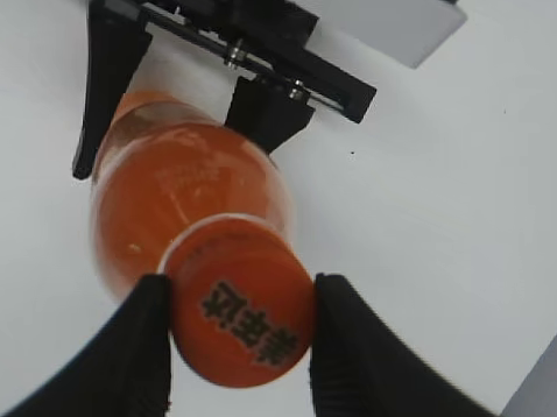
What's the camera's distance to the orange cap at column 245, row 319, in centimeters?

Roughly 10.8 centimeters from the viewpoint.

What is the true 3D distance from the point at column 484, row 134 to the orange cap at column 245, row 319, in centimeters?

Best guess: 34.3 centimeters.

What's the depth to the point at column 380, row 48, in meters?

It's about 0.174 meters away.

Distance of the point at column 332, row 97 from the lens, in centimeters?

Roughly 26.5 centimeters from the viewpoint.

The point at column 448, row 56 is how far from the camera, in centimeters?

Maybe 38.3 centimeters.

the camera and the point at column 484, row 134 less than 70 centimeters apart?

Yes.

